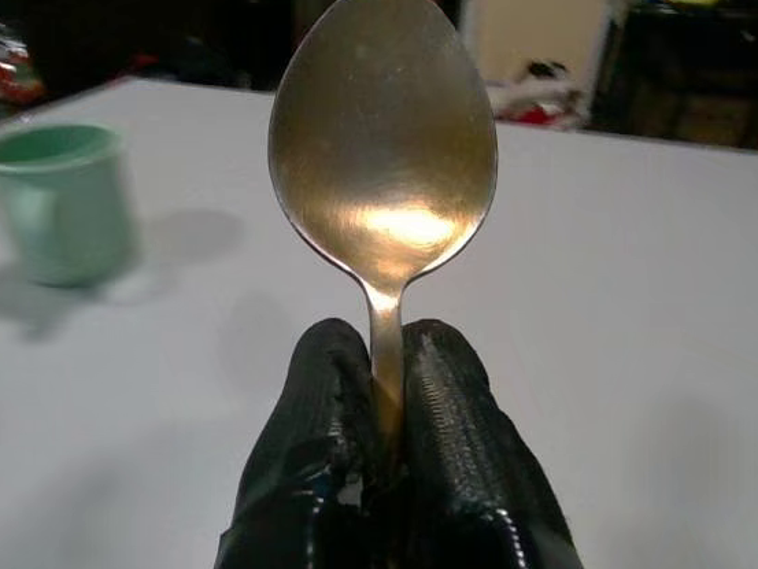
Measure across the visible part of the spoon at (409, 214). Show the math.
Actual size ≈ 4.0 cm
Edge pixels: (319, 252), (494, 179)
Apparent size = √((494 - 319)² + (252 - 179)²) = 190 px
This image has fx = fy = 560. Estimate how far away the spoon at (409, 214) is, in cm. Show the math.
Depth = focal length · actual size / apparent size = 560 · 4.0 / 190 = 11.8 cm
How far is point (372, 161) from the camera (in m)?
0.115
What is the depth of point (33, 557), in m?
0.205
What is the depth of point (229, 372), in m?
0.286
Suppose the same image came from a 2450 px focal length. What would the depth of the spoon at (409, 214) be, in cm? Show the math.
Depth = focal length · actual size / apparent size = 2450 · 4.0 / 190 = 51.6 cm
